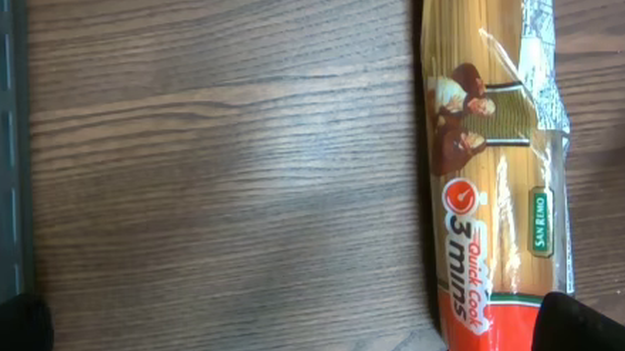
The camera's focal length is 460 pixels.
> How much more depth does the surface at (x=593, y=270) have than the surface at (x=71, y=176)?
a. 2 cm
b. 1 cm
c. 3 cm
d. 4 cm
d
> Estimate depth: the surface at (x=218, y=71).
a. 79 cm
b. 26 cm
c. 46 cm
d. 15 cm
b
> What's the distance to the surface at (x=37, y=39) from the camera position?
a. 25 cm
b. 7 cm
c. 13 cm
a
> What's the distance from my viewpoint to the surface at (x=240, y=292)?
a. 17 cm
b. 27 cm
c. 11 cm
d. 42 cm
b
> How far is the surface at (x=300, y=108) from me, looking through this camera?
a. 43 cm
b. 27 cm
b
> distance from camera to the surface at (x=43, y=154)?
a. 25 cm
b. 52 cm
a
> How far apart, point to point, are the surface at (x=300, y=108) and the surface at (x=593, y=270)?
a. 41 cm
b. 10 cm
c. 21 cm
c
